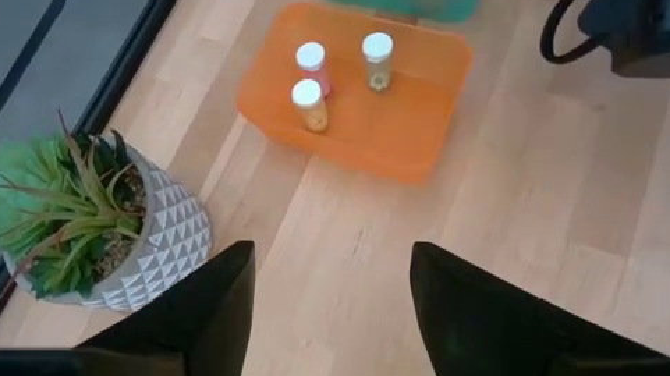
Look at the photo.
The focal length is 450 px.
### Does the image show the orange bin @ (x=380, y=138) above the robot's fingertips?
Yes

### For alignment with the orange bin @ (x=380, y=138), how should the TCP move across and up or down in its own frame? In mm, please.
Right: 77 mm, down: 48 mm

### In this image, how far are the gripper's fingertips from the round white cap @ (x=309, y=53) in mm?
341 mm

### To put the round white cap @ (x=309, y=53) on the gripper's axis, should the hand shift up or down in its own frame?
Up

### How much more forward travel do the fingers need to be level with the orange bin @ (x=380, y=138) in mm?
338 mm

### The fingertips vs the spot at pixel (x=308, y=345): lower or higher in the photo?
Higher

